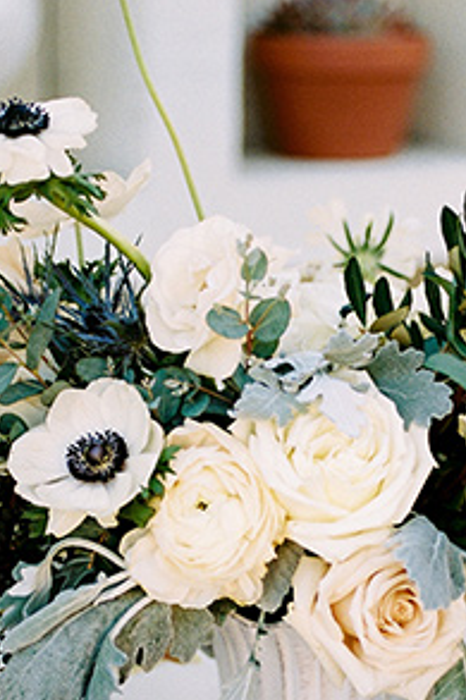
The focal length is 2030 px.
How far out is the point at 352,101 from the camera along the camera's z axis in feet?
7.28

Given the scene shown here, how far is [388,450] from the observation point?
43.5 inches

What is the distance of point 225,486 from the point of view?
44.0 inches

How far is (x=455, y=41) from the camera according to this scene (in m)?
2.41

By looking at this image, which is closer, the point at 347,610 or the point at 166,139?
the point at 347,610

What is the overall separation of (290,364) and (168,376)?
0.07 metres

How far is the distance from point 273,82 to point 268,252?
1.08m

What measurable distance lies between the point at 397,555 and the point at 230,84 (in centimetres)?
111

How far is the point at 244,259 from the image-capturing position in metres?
1.16

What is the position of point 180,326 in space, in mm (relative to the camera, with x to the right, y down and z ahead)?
(-29, -13, 1135)

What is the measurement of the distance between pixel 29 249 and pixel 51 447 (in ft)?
0.52

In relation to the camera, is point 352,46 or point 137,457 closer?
point 137,457

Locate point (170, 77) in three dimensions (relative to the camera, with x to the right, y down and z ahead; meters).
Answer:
(-0.06, -0.27, 2.10)

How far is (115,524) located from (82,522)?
0.03 metres

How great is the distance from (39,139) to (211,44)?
97 cm

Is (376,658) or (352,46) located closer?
(376,658)

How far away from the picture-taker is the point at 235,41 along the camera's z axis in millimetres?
2136

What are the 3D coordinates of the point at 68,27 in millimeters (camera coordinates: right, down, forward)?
(-176, -345, 2247)

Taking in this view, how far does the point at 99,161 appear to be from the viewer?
2186 mm

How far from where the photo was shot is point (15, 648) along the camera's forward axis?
1.16 m

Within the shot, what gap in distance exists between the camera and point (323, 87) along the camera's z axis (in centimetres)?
222
